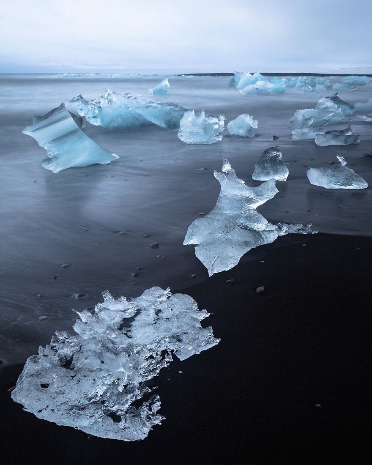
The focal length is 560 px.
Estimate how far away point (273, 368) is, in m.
1.923
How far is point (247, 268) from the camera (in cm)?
256.6
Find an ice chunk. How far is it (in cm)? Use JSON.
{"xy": [113, 364], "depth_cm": 192.6}
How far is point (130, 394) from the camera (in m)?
1.838
